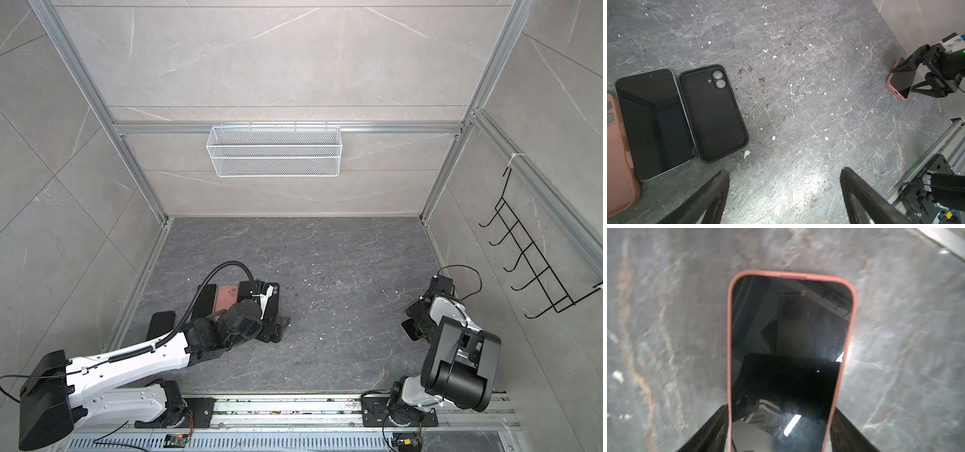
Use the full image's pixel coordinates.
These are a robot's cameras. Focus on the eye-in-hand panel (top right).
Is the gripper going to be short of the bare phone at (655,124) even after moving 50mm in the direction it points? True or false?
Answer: True
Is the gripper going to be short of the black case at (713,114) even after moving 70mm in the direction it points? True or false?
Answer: True
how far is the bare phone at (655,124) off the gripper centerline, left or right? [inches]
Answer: Left 7.5in
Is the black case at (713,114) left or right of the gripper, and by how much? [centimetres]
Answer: Left 12.2cm
